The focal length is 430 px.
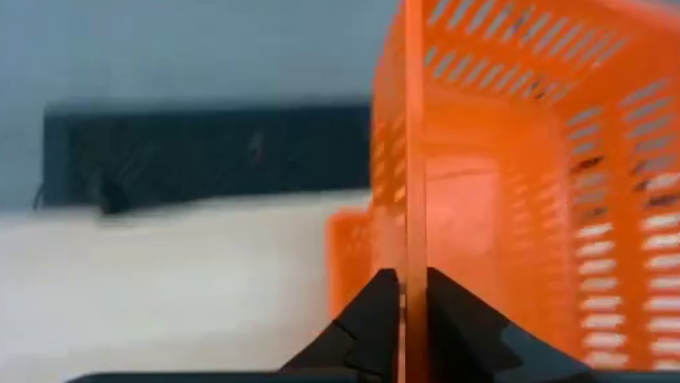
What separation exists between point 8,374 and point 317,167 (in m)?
0.56

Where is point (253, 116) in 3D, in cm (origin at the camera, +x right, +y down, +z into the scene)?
(-15.1, -13.1, 76.9)

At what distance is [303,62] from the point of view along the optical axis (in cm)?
141.7

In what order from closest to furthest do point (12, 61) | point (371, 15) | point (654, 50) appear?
point (654, 50) < point (12, 61) < point (371, 15)

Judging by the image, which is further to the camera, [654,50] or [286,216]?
[286,216]

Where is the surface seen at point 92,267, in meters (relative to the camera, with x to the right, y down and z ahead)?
(-0.151, 0.047, 0.267)

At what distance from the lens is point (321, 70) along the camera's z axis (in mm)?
1421

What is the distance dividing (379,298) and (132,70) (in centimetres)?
141.6

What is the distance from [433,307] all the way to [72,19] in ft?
5.12

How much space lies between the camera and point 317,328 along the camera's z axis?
278mm

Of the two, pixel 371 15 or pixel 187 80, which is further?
pixel 371 15

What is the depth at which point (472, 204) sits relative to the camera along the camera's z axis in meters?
0.18

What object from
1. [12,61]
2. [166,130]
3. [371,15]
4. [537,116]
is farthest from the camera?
[371,15]

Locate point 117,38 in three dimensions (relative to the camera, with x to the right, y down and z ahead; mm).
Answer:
(-656, -450, 1324)

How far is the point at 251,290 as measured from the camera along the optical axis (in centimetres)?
28.0

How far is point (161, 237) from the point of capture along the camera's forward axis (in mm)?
281

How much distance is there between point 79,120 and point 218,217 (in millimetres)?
554

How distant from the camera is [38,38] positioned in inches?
50.52

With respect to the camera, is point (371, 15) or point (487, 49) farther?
point (371, 15)

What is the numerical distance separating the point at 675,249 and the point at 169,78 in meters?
1.37

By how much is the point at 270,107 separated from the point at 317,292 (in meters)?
0.55

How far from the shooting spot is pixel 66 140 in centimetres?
70.0

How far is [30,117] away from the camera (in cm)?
122.1
